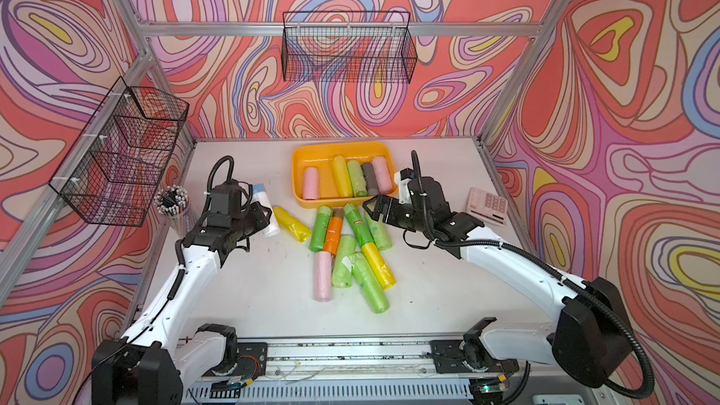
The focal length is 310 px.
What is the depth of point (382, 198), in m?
0.740
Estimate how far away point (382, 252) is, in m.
0.915
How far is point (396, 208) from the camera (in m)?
0.737
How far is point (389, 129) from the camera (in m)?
1.233
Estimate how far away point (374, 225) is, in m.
0.934
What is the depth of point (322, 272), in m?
0.852
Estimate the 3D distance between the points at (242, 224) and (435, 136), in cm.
90.3
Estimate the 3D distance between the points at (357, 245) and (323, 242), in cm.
10.4
